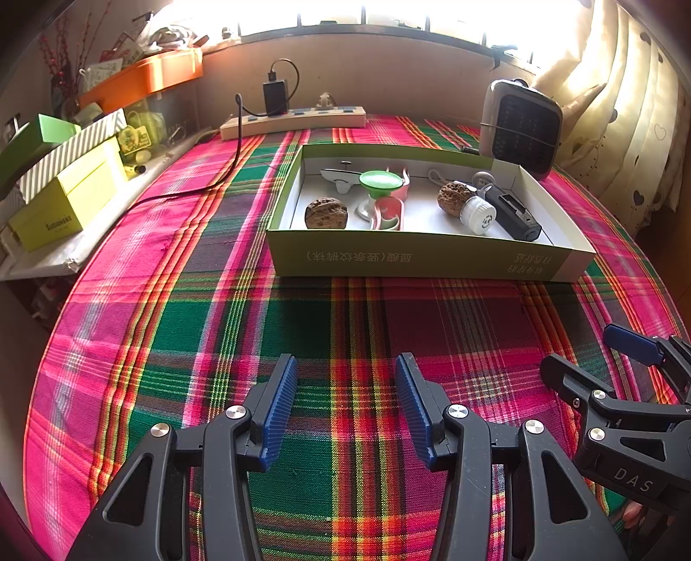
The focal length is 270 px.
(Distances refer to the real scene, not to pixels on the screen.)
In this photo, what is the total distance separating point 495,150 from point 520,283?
222mm

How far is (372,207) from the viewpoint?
19.6cm

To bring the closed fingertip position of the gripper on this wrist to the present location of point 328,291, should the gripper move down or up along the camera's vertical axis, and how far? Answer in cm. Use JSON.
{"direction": "up", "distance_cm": 3.6}

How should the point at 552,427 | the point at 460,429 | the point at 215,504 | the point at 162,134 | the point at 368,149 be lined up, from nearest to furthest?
the point at 215,504
the point at 460,429
the point at 552,427
the point at 368,149
the point at 162,134

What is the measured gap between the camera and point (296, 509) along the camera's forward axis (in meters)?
0.083

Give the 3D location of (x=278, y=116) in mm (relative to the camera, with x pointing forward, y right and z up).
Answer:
(372, -115, 303)

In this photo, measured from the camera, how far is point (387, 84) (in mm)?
441

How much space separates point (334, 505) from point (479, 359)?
10.3cm

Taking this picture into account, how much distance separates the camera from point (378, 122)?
0.417 metres

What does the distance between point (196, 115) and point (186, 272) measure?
540 millimetres

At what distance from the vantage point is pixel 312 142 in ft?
1.083

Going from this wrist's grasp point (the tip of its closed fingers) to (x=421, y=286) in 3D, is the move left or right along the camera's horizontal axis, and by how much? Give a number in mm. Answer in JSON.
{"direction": "right", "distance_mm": 47}

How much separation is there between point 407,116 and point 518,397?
23.29 inches

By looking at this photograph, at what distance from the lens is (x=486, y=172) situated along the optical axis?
222mm

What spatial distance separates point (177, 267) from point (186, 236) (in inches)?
1.48

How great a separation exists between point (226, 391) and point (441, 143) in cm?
42.5

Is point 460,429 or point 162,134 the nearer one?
point 460,429

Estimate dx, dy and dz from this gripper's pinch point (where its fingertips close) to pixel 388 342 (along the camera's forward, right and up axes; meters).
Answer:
(0.006, 0.023, 0.009)

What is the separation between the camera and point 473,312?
0.485ft

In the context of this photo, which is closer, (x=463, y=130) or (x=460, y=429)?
(x=460, y=429)

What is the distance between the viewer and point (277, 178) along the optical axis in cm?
25.5

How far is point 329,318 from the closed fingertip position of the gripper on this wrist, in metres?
0.028

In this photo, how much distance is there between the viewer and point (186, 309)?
0.148 m

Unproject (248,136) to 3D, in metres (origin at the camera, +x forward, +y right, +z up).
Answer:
(0.380, -0.167, 0.272)

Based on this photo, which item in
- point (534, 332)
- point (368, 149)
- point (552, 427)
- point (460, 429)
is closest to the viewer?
point (460, 429)

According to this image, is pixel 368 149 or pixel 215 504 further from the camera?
pixel 368 149

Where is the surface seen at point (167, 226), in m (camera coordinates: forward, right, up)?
(0.208, -0.171, 0.064)
